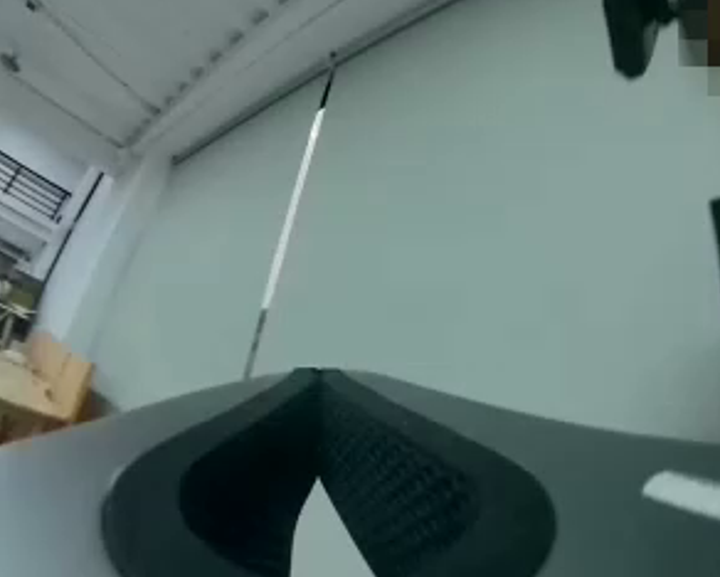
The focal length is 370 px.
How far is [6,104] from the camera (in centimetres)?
234.0

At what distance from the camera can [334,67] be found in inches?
64.01

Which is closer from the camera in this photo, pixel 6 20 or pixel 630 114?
pixel 630 114

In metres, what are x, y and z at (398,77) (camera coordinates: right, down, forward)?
(0.162, -0.793, 1.265)

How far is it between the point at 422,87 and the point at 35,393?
2.231 m

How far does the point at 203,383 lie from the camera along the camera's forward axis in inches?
49.92

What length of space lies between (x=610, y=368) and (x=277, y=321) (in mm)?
881

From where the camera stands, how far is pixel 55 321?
2343 mm

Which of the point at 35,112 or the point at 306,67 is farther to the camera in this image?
the point at 35,112

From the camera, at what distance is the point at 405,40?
1.341 m

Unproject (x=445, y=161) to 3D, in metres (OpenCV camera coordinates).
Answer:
(0.243, -0.345, 0.985)

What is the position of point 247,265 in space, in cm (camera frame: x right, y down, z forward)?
(-42.7, -8.1, 138.6)

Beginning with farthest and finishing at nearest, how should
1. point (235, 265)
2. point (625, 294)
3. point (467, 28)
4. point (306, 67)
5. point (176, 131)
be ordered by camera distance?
point (176, 131) → point (306, 67) → point (235, 265) → point (467, 28) → point (625, 294)

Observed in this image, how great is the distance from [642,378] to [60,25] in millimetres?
3449

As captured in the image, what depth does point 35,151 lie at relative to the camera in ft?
16.371

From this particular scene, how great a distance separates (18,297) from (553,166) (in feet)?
13.748

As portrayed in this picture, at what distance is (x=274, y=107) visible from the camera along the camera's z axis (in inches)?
73.95

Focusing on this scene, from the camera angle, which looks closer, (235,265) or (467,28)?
(467,28)

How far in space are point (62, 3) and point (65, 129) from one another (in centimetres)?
159.4

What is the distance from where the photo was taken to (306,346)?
1042mm

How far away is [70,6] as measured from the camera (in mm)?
1550

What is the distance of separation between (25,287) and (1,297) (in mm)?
366

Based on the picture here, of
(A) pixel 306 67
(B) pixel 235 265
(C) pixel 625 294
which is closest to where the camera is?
(C) pixel 625 294
